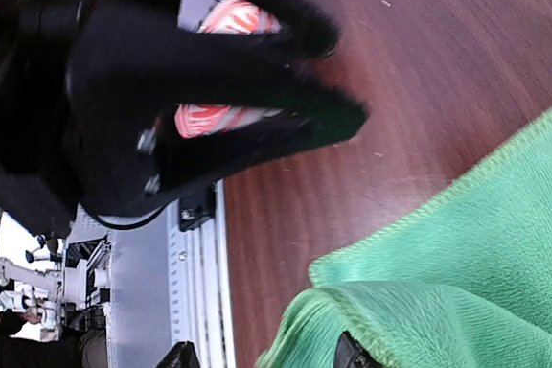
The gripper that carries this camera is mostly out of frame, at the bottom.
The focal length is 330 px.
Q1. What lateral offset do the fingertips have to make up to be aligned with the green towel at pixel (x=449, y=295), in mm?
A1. 63 mm right

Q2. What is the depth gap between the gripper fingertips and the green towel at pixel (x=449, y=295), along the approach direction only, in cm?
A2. approximately 1 cm

